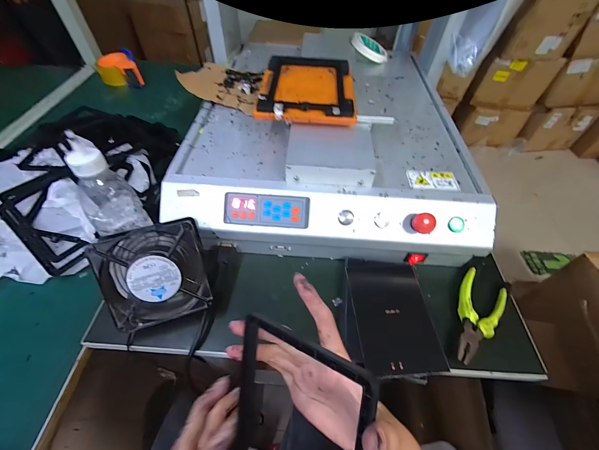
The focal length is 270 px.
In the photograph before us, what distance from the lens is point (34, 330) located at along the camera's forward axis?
0.372 meters

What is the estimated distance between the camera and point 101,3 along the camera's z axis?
1.389 meters

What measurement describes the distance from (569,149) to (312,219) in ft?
8.015

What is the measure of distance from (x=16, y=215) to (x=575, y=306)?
3.576ft

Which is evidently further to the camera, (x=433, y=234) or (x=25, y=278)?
(x=25, y=278)

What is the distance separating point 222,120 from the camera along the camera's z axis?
0.470 m

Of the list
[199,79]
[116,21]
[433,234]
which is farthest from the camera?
[116,21]

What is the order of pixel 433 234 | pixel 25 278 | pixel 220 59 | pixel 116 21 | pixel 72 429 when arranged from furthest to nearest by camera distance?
pixel 116 21 → pixel 72 429 → pixel 220 59 → pixel 25 278 → pixel 433 234

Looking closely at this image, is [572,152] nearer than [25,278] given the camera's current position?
No

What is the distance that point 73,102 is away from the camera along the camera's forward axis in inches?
28.33

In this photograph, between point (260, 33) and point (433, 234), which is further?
point (260, 33)

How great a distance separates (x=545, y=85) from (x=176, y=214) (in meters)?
2.136

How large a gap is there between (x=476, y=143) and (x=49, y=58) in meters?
2.439

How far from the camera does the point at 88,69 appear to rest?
2.762 ft

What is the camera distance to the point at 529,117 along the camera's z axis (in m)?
1.766

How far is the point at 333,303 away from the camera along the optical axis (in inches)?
15.52

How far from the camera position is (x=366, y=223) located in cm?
36.9

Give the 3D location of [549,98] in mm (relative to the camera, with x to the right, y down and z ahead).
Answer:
(1544, -782, 1673)

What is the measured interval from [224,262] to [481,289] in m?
0.386

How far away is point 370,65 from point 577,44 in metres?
1.636

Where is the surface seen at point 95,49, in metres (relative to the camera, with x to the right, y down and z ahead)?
(-0.629, -0.541, 0.834)

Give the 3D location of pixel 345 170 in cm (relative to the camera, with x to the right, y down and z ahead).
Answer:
(6.1, -7.2, 35.9)

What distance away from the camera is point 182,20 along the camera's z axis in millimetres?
1480
